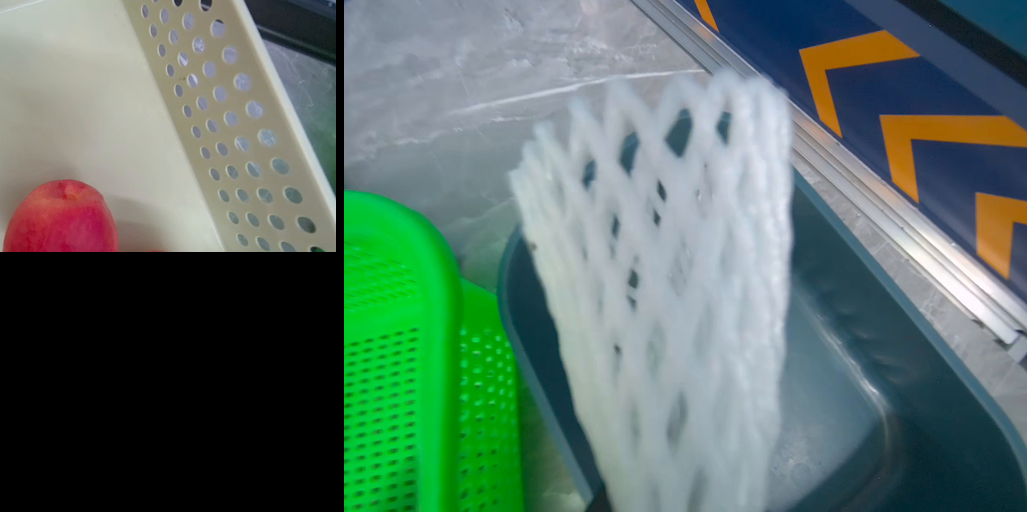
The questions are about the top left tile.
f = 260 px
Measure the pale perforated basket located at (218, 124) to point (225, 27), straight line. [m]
0.05 metres
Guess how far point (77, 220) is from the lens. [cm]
12 centimetres
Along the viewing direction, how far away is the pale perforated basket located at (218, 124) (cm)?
18 centimetres
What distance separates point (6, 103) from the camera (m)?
0.15 metres
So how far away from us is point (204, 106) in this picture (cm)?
18 centimetres
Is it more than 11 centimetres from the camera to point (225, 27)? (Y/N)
Y
